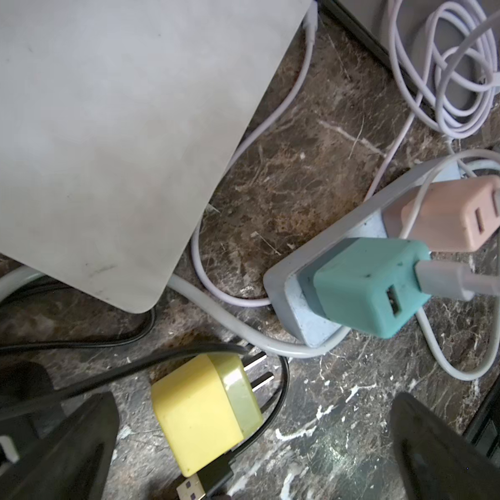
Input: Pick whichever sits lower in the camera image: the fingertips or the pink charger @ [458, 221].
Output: the fingertips
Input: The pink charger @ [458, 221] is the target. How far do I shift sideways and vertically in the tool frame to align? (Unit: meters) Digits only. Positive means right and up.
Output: 0.102, 0.038
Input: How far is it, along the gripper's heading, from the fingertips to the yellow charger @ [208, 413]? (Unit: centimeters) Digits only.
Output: 2.3
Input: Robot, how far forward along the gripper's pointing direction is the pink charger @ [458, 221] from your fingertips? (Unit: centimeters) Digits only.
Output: 6.6
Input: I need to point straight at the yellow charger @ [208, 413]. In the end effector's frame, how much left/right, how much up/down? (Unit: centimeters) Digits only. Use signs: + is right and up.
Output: -2.0, -3.7
